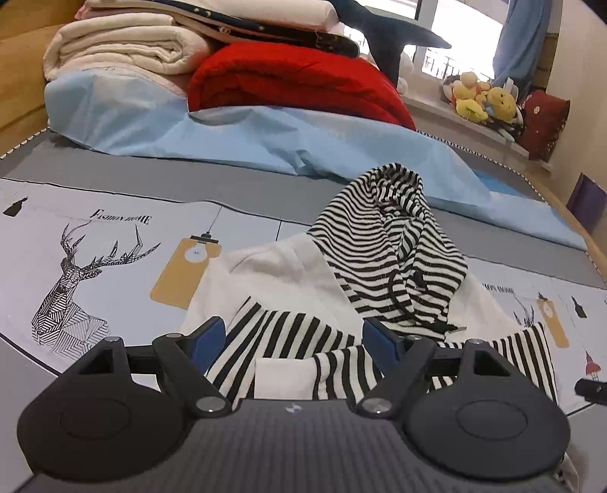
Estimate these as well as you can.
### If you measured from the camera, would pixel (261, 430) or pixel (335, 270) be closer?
pixel (261, 430)

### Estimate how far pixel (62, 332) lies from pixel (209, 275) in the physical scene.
19.4 centimetres

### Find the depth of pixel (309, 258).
34.0 centimetres

